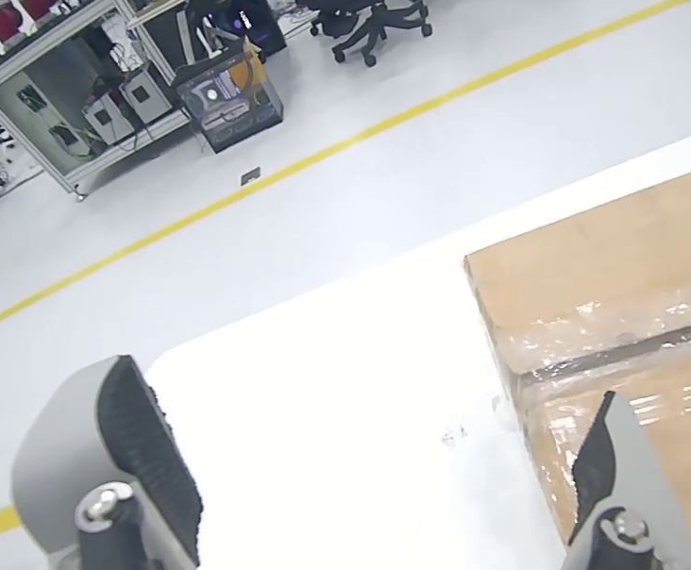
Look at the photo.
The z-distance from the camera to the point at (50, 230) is 3214 millimetres.
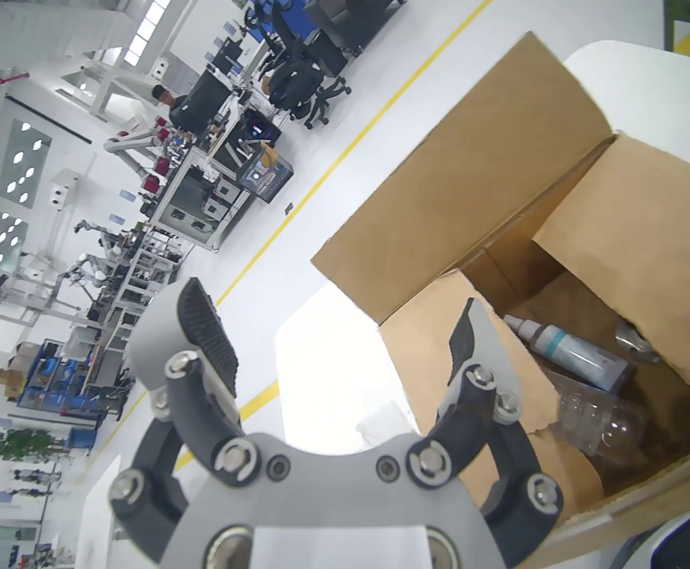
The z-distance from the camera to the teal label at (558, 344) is 289 millimetres.
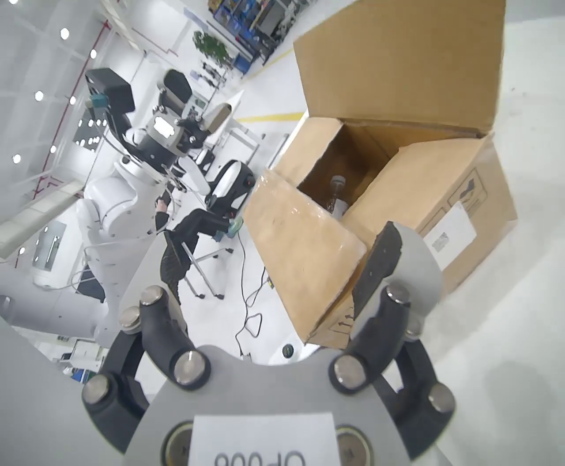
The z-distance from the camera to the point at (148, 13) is 4995 millimetres.
